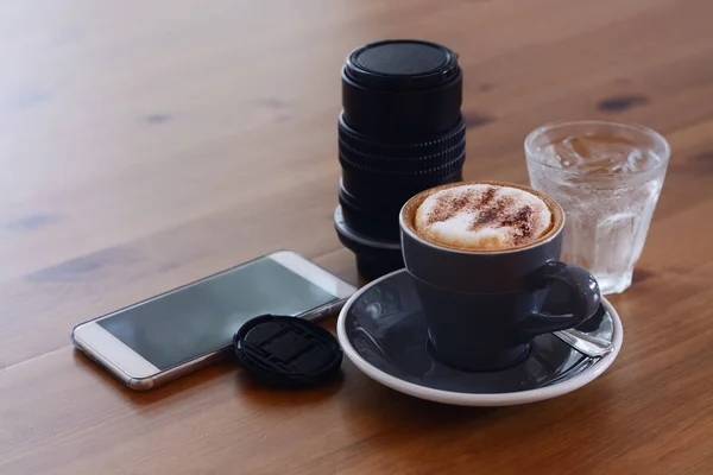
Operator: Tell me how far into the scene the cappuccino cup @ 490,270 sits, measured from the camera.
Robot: The camera is 84.8 centimeters from the cappuccino cup @ 490,270.
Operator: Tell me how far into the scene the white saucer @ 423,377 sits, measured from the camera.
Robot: The camera is 88.7 centimeters from the white saucer @ 423,377.
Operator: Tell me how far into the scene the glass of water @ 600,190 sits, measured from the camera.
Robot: The camera is 96.8 centimeters from the glass of water @ 600,190.
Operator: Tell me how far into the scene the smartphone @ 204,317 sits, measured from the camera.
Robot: The camera is 94.6 centimeters from the smartphone @ 204,317.
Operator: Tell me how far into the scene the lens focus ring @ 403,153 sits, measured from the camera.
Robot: The camera is 94.7 centimeters from the lens focus ring @ 403,153.
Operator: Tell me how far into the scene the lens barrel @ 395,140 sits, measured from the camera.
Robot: The camera is 94.7 centimeters from the lens barrel @ 395,140.
